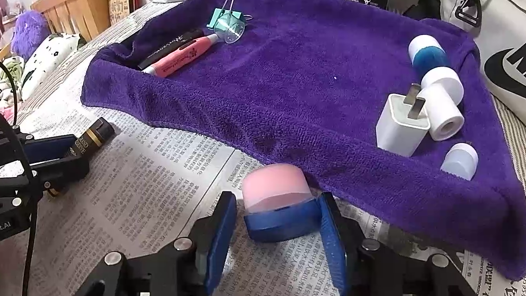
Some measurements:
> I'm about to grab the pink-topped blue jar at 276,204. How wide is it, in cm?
It measures about 3.3 centimeters.
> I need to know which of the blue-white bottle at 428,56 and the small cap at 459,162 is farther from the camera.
It's the blue-white bottle.
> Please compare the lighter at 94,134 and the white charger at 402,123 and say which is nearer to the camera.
It looks like the white charger is nearer.
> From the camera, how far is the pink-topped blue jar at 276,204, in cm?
Close to 10.9 centimeters.
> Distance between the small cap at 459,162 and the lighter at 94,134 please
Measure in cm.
roughly 25.6 centimeters
